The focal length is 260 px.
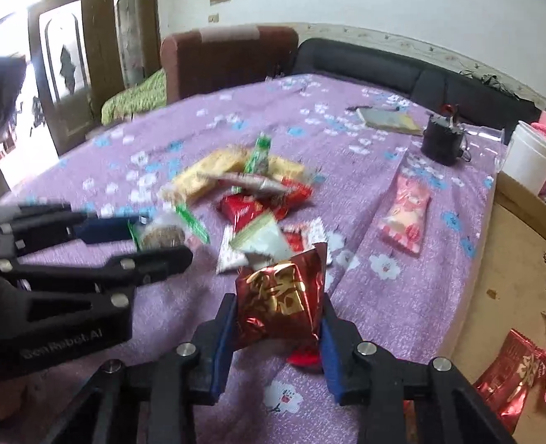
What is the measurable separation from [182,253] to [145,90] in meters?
2.560

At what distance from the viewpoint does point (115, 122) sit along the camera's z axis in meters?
1.307

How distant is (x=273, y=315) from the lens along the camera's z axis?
0.106 metres

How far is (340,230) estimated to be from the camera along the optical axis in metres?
0.195

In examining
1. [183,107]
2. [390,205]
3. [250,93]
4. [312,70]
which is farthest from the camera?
[312,70]

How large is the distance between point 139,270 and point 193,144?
0.787ft

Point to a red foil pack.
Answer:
(506, 381)

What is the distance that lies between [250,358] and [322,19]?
199.9 cm

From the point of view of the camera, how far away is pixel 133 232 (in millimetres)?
148

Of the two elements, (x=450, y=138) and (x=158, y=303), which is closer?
(x=158, y=303)

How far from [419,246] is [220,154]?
204 millimetres

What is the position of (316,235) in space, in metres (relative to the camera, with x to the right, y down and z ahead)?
(0.032, 0.010, 0.183)

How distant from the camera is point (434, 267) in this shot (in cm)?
16.7

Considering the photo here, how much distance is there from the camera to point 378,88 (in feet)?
3.908

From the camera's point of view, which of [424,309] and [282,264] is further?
[424,309]

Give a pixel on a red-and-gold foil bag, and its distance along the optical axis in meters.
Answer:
(282, 298), 0.107 meters

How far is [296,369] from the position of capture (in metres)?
0.121

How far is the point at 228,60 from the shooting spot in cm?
126.0

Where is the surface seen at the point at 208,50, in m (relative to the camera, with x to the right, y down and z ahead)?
(-0.355, -0.943, 1.135)
